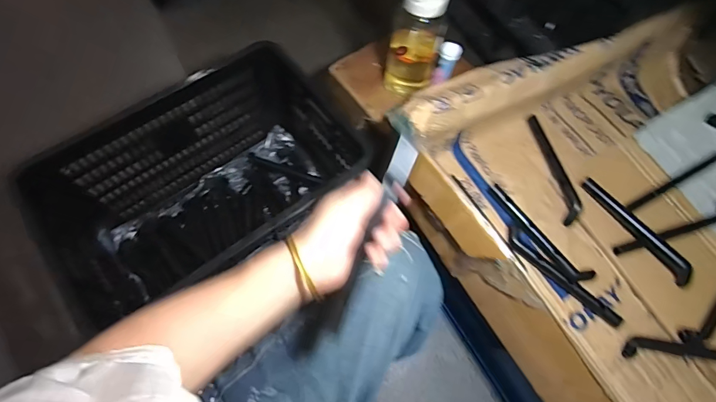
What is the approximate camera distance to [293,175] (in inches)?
39.81

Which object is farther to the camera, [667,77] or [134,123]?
[667,77]

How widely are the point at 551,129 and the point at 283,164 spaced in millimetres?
626

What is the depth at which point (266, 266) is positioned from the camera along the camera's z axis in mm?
380

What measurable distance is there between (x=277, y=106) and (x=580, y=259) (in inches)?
30.91

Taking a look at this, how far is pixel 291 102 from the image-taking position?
106.4cm

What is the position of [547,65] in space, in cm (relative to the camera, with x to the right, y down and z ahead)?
(34.6, -24.8, 72.7)

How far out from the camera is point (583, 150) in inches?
32.13

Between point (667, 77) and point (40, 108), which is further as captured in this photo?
point (40, 108)

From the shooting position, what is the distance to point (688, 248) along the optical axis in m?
0.730

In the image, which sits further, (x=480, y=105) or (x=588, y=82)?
(x=588, y=82)

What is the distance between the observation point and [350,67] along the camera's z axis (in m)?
0.840

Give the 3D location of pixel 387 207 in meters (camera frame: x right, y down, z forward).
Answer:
(0.031, 0.007, 0.420)

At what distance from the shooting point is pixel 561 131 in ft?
2.733

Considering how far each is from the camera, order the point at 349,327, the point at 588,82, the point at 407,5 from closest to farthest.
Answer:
the point at 349,327, the point at 407,5, the point at 588,82

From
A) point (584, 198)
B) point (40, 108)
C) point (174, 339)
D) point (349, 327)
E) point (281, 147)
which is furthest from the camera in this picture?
point (40, 108)

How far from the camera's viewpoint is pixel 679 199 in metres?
0.750

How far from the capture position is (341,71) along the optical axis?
855 millimetres

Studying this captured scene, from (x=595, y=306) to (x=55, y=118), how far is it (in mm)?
1982

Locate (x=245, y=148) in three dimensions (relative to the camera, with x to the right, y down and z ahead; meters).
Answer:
(-0.289, -0.134, 1.018)

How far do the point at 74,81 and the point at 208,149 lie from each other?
3.945ft

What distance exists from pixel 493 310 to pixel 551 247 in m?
0.175

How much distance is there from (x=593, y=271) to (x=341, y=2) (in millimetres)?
999
